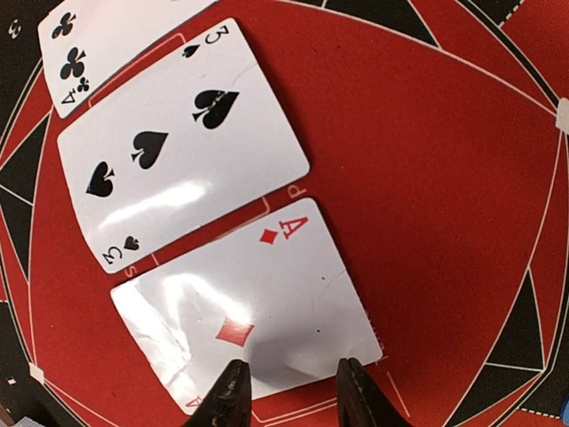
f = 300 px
[request] depth from camera for the spot at x=476, y=355
[reply] 93mm.
[request] Now find how far the spot at x=476, y=355 is from the spot at x=505, y=358.
[reply] 17mm.
[request] Report the depth value at the spot at x=148, y=193.
[reply] 93mm.
[request] Is the spot at x=505, y=358 out past 200mm from the camera? Write 1 for yes and 0 for no.
[reply] 0
[request] How far is the spot at x=178, y=42 from the spot at x=461, y=302?
[reply] 136mm.
[request] Estimate the camera's range to the spot at x=302, y=385.
[reply] 99mm.
[request] The spot at x=178, y=42 is less than 40mm from camera, true? Write 1 for yes and 0 for no.
[reply] 0
[request] From this vantage point, how far off is the spot at x=332, y=362?
[reply] 96mm.
